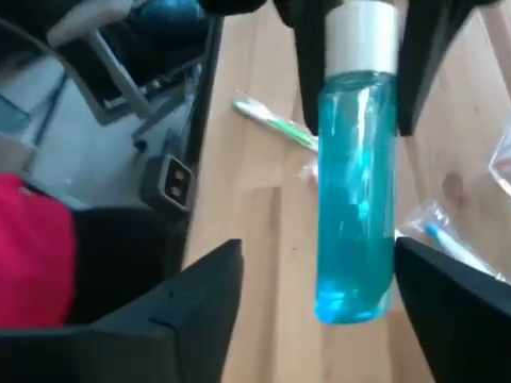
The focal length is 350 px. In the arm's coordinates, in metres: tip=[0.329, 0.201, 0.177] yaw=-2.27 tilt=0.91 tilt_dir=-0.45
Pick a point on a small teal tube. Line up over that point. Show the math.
Small teal tube: pixel (353, 213)
Going straight down, the gripper lands at: (324, 249)
Gap right in the picture ≈ 0.012 m
Gap up in the picture ≈ 0.005 m
Picture right, in the arm's axes = (cos(yaw), sin(yaw)) = (cos(-2.27), sin(-2.27)) = (-0.644, -0.765)
Picture up, in the arm's axes = (-sin(yaw), cos(yaw)) = (0.765, -0.644)
Move = gap right · picture right + gap up · picture up = 0.012 · (-0.644, -0.765) + 0.005 · (0.765, -0.644) = (-0.004, -0.012) m
Goal = tip + move = (0.329, 0.201) + (-0.004, -0.012) = (0.325, 0.189) m
Distance to move = √((-0.004)² + (-0.012)²) = 0.013 m
Lined up already (within 0.02 m)? 0.013 < 0.02, so yes
